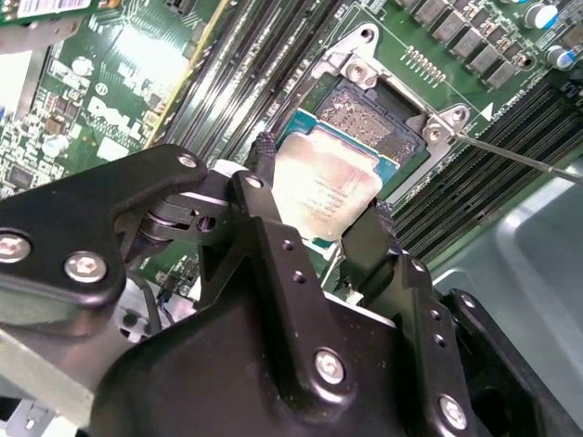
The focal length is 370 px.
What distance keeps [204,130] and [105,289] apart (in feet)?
0.41

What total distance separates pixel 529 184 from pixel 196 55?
0.17 meters

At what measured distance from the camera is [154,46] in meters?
0.15

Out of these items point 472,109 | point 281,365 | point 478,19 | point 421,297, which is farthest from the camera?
point 472,109

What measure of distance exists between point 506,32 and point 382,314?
0.412 ft

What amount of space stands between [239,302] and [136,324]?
0.24 meters

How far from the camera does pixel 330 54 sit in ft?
0.49

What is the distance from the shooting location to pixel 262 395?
5.9 centimetres

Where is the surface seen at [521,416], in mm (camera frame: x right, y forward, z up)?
(52, 83, -45)

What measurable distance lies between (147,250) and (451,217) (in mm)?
159

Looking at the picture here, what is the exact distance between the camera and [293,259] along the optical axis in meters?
0.08

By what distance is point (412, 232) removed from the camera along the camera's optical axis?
0.20 metres

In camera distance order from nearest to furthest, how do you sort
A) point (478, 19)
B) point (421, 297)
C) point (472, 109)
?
point (421, 297) → point (478, 19) → point (472, 109)

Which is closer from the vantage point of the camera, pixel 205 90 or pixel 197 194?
pixel 197 194

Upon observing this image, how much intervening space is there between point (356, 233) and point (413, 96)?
6.5cm

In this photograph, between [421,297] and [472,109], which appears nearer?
[421,297]

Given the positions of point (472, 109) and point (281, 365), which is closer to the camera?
point (281, 365)

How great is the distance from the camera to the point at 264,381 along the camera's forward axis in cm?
6.2

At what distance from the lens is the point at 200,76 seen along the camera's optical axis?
0.16 meters

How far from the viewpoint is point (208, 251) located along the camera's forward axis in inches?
4.30

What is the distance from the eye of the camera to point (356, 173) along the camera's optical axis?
14.0cm

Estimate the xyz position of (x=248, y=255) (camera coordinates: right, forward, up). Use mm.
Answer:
(-10, 87, -9)

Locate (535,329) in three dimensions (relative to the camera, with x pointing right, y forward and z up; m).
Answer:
(0.104, 0.156, -0.047)
